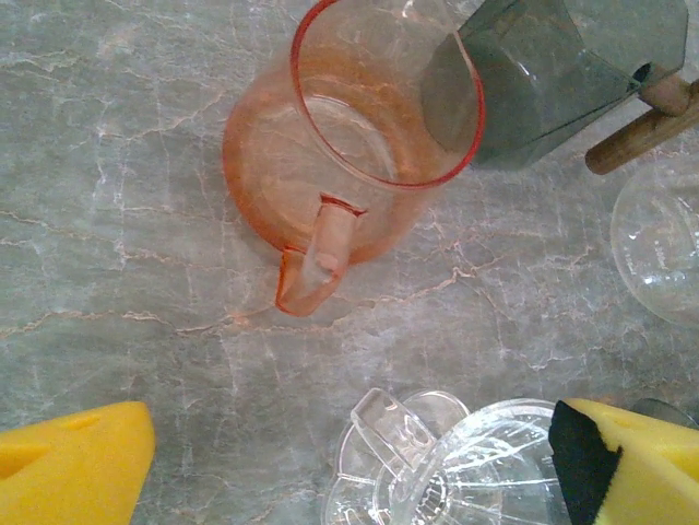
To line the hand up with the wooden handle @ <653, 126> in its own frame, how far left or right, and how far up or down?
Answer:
right: 0.165 meters / up: 0.038 meters
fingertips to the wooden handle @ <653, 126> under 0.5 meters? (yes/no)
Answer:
yes
